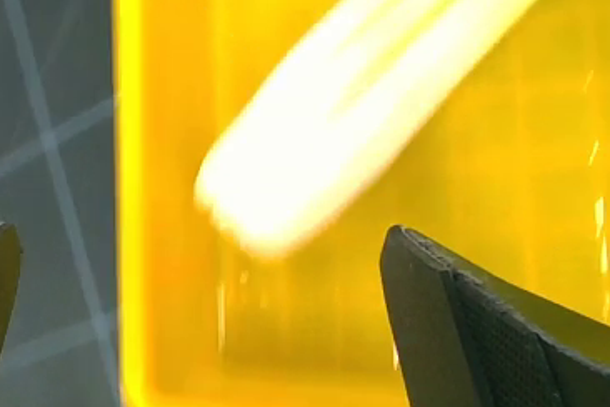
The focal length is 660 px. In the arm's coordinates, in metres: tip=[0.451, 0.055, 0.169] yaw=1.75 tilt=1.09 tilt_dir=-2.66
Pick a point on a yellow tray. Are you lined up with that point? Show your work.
Yellow tray: at (575, 169)
Where the gripper would land if lowered straight down: (372, 252)
Offset right in the picture ≈ 0.078 m
Offset up in the picture ≈ 0.031 m
Picture right, in the arm's axes = (cos(yaw), sin(yaw)) = (cos(1.75), sin(1.75)) = (-0.178, 0.984)
Picture up, in the arm's axes = (-sin(yaw), cos(yaw)) = (-0.984, -0.178)
Move = offset right × picture right + offset up × picture up = 0.078 × (-0.178, 0.984) + 0.031 × (-0.984, -0.178) = (-0.044, 0.071) m
Goal = tip + move = (0.451, 0.055) + (-0.044, 0.071) = (0.407, 0.126) m
Distance to move = √((-0.044)² + 0.071²) = 0.084 m
Lined up (within 0.02 m)? 0.084 ≥ 0.02, so no
